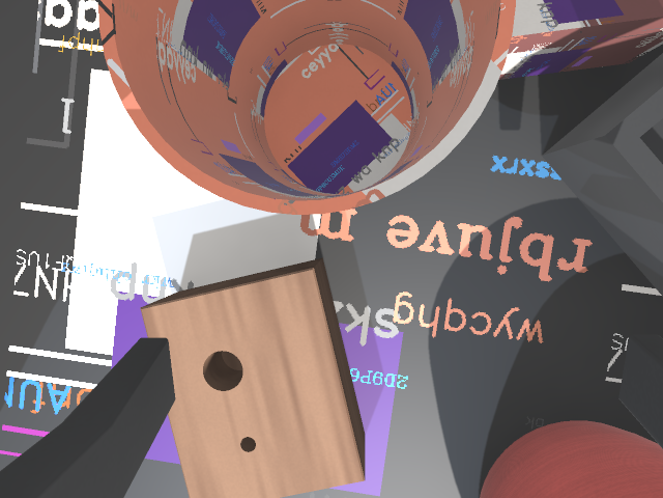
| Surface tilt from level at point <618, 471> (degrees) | 87 |
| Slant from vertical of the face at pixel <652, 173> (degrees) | 90 |
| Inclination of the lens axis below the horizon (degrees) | 85 |
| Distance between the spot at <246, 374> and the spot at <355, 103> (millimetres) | 92 |
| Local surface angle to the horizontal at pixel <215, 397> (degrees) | 0 |
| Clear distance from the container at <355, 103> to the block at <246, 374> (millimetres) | 18 |
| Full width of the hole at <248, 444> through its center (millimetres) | 5 |
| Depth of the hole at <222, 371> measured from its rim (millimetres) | 20 |
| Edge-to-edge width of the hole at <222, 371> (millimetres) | 12 |
